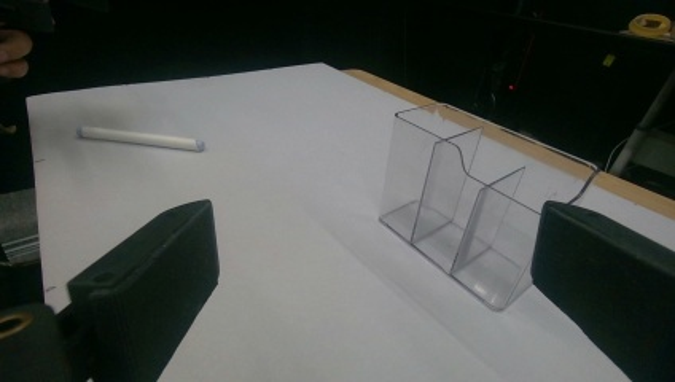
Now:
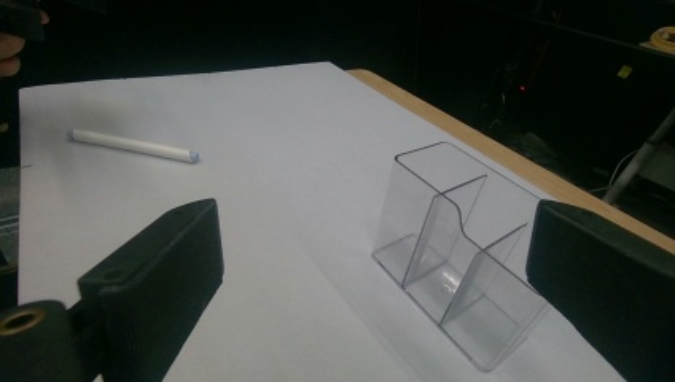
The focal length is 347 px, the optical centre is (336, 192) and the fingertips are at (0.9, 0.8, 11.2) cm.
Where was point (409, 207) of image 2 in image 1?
[410, 177]
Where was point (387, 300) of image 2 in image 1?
[398, 256]
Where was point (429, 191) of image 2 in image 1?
[430, 139]
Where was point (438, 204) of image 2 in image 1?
[440, 150]
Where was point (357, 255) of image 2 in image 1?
[364, 220]
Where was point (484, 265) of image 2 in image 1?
[489, 202]
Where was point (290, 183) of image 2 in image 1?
[293, 164]
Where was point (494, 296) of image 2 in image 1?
[500, 249]
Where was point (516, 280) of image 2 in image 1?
[524, 211]
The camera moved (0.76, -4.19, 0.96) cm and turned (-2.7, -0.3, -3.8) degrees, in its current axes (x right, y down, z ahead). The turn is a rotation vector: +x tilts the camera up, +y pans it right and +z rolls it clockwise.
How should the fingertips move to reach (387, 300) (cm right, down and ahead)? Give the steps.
Same point in image 1: (398, 256)
Lens distortion: small
Without the rotation = (398, 256) rotated by (2.7, 0.3, 3.8) degrees = (396, 243)
Shift in y = 243 − 300 = -57 px
Pixels from centre = 243 − 192 = 51 px
Depth = (focal length × move down − pixels from centre × move ahead) ÷ shift = (347 × (-4.19) − 51 × 0.96) ÷ (-57) = (-1453.93 − 48.96) ÷ (-57) = -1502.89 ÷ (-57) = 26.4 cm
Right of the camera = (x − centre x) × depth ÷ focal length = (387 − 336) × 26.4 ÷ 347 = 3.9 cm
Down from the camera = (y − centre y) × depth ÷ focal length = (300 − 192) × 26.4 ÷ 347 = 8.2 cm
From the fingertips = (right, down, depth) − fingertips = (3.9, 8.2, 26.4) − (0.9, 0.8, 11.2) = (3.0, 7.4, 15.2) cm
Between the fingers? no
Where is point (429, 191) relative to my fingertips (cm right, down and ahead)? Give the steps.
Same point in image 1: (430, 139)
Lens distortion: small
Without the rotation = (430, 139) rotated by (2.7, 0.3, 3.8) degrees = (437, 129)
Shift in y = 129 − 191 = -62 px
Pixels from centre = 129 − 192 = -63 px
Depth = (focal length × move down − pixels from centre × move ahead) ÷ shift = (347 × (-4.19) − (-63) × 0.96) ÷ (-62) = (-1453.93 − (-60.48)) ÷ (-62) = -1393.45 ÷ (-62) = 22.5 cm
Right of the camera = (x − centre x) × depth ÷ focal length = (429 − 336) × 22.5 ÷ 347 = 6.0 cm
Down from the camera = (y − centre y) × depth ÷ focal length = (191 − 192) × 22.5 ÷ 347 = -0.1 cm
From the fingertips = (right, down, depth) − fingertips = (6.0, -0.1, 22.5) − (0.9, 0.8, 11.2) = (5.1, -0.9, 11.3) cm
Between the fingers? no
